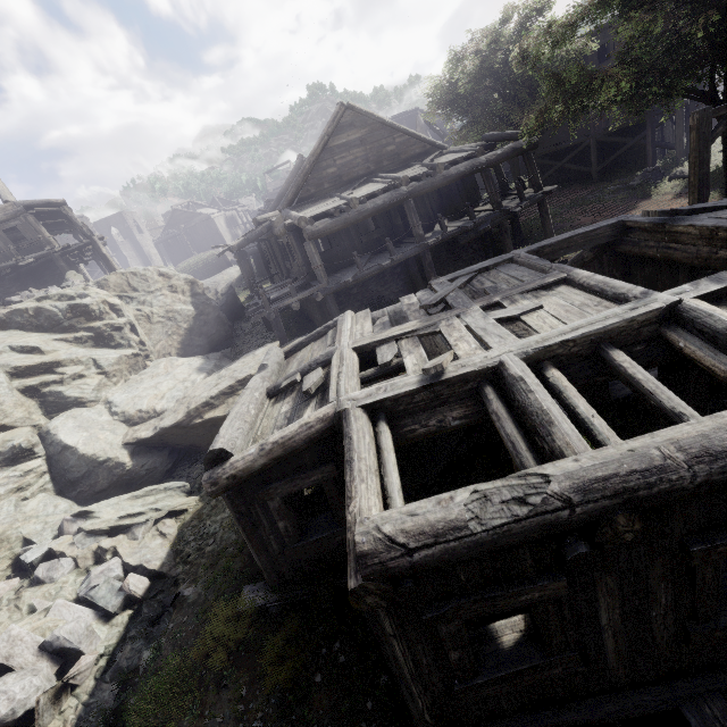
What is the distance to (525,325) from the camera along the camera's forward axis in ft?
18.5

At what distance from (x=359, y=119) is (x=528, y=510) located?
57.1 feet

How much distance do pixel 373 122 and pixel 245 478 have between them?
53.5 ft

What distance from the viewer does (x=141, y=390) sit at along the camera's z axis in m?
12.8

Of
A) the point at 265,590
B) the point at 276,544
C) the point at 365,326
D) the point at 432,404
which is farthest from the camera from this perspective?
the point at 365,326

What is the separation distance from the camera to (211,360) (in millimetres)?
16891

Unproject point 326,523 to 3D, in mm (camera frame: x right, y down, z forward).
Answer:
(-624, 2696, 6141)

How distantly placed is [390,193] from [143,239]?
7087cm

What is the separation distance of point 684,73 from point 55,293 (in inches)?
919

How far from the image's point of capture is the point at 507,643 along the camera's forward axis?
3.89m

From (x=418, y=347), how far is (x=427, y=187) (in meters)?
11.5

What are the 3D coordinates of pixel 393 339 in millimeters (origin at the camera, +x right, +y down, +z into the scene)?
(570, -463, 6887)

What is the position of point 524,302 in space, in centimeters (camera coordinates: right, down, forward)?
(276, -104, 624)

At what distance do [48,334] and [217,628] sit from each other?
12.9 m

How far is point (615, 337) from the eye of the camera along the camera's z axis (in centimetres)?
468

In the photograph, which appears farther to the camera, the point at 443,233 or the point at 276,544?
the point at 443,233

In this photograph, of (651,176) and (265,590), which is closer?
(265,590)

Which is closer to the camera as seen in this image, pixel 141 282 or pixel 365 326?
pixel 365 326

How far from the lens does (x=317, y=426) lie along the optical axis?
17.1 ft

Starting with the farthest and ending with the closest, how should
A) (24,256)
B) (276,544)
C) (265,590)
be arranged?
(24,256), (265,590), (276,544)

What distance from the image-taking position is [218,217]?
188ft

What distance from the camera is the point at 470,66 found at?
22.1m

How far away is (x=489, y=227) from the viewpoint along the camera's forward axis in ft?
51.1
